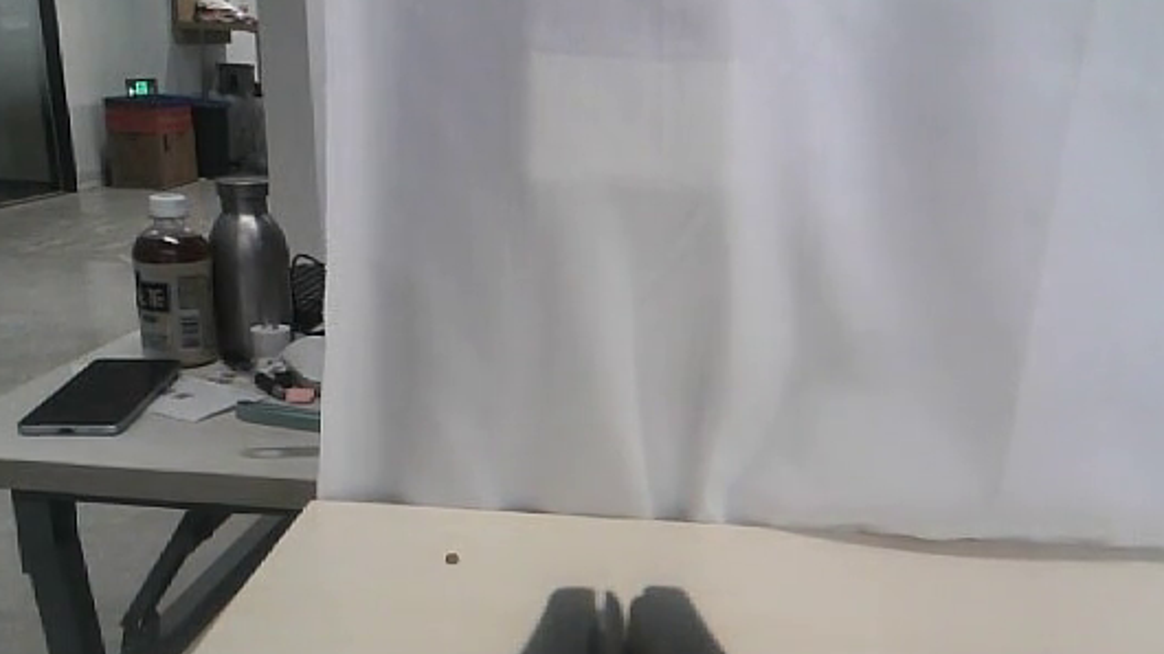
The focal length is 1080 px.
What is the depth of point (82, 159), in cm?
461.5
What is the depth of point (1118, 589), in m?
0.653
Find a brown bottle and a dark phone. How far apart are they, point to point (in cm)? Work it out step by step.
Brown bottle: at (170, 255), depth ~ 101.2 cm
Dark phone: at (102, 400), depth ~ 91.7 cm
Difference across the image ~ 13.8 cm
Depth difference = 101.2 - 91.7 = 9.5 cm
Distance = sqrt(difference across the image**2 + depth difference**2) = sqrt(13.8**2 + 9.5**2) = 16.8 cm
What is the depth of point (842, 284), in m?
0.653
